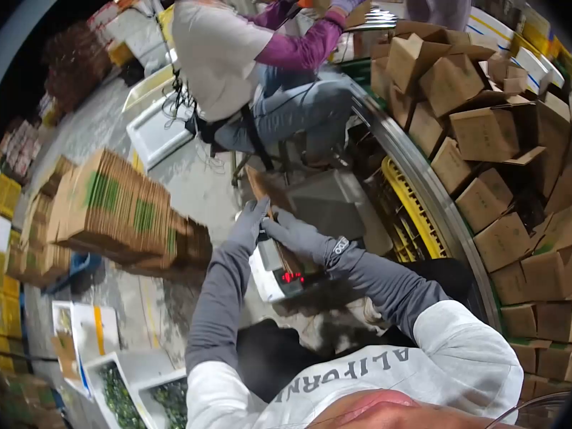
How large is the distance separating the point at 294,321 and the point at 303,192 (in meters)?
0.47

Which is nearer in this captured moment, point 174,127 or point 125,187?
point 125,187

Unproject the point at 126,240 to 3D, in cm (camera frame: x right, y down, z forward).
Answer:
(-38.8, 6.1, 43.3)

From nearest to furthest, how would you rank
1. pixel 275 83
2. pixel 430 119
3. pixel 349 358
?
pixel 349 358, pixel 430 119, pixel 275 83

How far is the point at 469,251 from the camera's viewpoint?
1.220 ft

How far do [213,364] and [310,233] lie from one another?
0.28m

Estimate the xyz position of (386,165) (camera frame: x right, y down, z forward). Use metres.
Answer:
(0.292, -0.144, 0.582)

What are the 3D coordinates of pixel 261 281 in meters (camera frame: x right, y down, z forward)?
(-0.083, 0.227, 0.714)

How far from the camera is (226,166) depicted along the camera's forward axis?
1066 mm

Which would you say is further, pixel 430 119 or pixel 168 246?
pixel 168 246

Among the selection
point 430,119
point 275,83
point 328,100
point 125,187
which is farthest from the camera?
point 275,83

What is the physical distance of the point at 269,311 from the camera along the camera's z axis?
776mm

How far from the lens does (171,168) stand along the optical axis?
3.746 ft

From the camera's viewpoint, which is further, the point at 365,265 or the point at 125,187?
the point at 125,187

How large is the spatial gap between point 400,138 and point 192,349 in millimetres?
673

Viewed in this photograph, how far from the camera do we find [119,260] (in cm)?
58.2

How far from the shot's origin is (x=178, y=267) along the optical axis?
0.71 metres

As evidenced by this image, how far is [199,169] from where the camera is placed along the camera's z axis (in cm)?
106.2

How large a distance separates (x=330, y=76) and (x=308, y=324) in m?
0.88

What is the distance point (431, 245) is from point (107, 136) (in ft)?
8.29

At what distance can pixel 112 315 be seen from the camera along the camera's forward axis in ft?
2.78

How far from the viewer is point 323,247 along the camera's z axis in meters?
0.38

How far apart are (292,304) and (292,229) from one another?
0.47 meters
